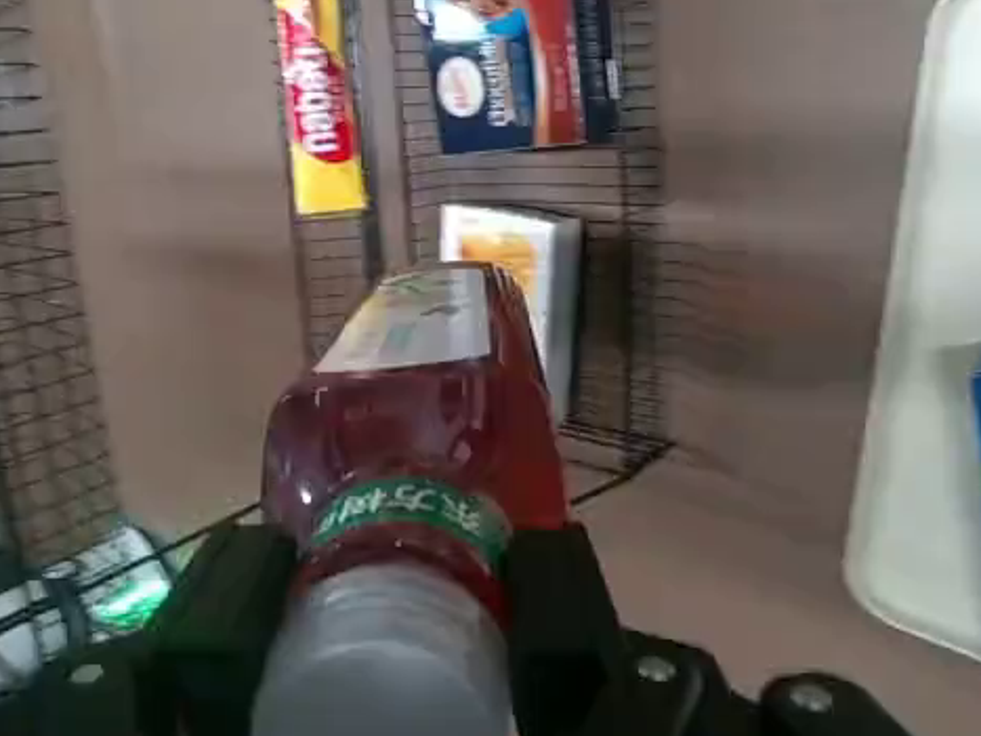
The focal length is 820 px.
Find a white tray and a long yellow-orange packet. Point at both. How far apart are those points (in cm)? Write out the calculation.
White tray: at (971, 169), depth ~ 42.0 cm
Long yellow-orange packet: at (301, 22), depth ~ 40.9 cm
Gap in the image plane ~ 35.4 cm
Depth gap = 42.0 - 40.9 = 1.1 cm
Total distance = sqrt(gap in the image plane**2 + depth gap**2) = sqrt(35.4**2 + 1.1**2) = 35.4 cm
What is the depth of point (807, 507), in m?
0.52
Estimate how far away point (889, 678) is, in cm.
50.9
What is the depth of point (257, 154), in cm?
81.7
